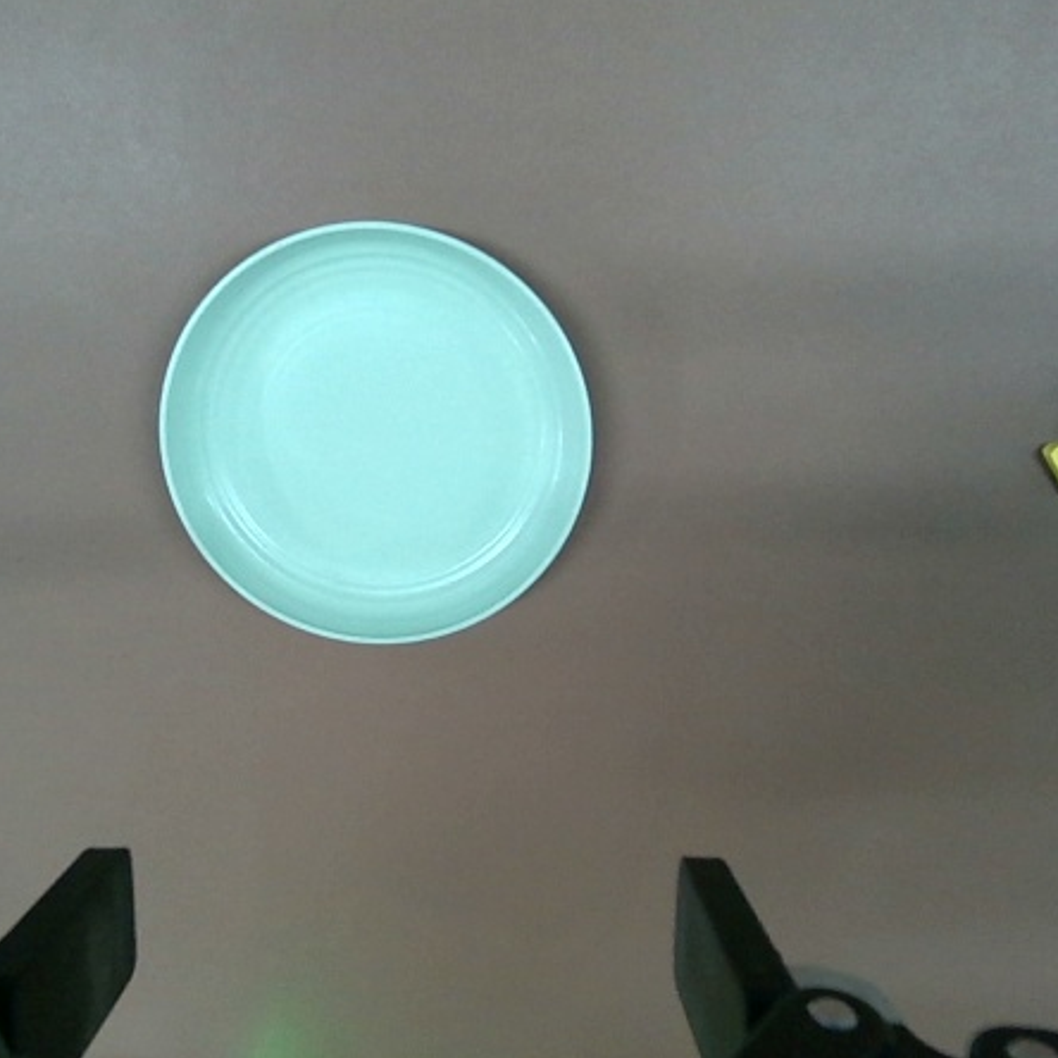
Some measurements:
> Report the depth value at the pale mint green plate.
1. 75 cm
2. 44 cm
2
> need width of the pale mint green plate
1. 11 cm
2. 35 cm
3. 20 cm
3
